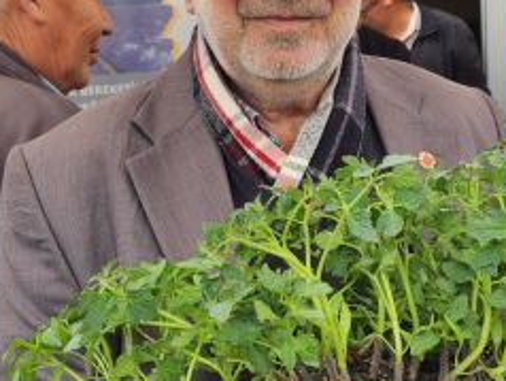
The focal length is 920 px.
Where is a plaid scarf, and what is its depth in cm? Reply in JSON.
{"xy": [260, 145], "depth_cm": 82.5}
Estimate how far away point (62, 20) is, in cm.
113.3
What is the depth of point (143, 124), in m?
0.808
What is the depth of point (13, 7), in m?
1.093
